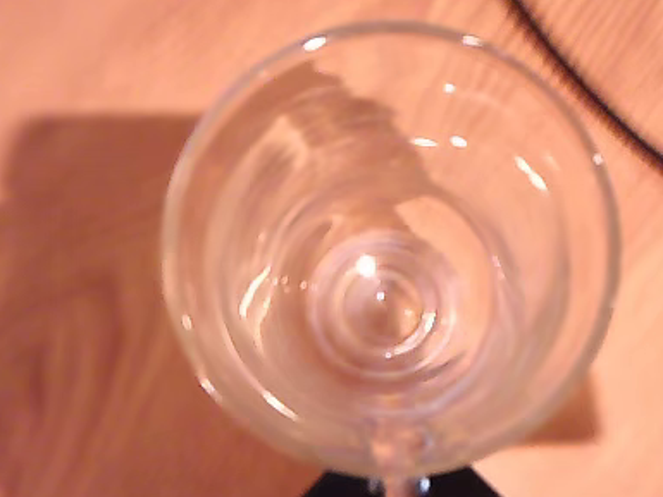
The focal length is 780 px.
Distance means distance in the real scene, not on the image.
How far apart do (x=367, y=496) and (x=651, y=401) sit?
14.4cm

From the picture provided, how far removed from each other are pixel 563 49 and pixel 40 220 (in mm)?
167

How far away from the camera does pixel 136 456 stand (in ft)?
0.72

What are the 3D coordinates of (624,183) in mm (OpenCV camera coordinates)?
(90, -20, 236)

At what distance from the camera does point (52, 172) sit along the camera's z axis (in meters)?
0.24

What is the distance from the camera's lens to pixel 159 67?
24.5 cm

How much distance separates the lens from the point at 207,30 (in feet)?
0.81

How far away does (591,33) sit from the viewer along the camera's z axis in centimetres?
24.7

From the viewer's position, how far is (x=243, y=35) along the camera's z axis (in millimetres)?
247

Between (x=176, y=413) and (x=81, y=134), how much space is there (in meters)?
0.09

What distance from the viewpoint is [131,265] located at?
9.10 inches

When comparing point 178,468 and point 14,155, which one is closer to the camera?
point 178,468

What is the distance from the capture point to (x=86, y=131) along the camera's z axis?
0.788 feet

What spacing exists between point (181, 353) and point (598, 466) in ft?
0.41

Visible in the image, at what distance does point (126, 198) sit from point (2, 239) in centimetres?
3.7

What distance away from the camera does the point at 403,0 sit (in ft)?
0.82

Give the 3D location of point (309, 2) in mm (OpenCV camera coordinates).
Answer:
(-7, -77, 249)

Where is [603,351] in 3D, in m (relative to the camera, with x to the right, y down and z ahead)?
(0.080, 0.031, 0.224)

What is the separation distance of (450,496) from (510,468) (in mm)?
123

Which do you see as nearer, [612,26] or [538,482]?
[538,482]
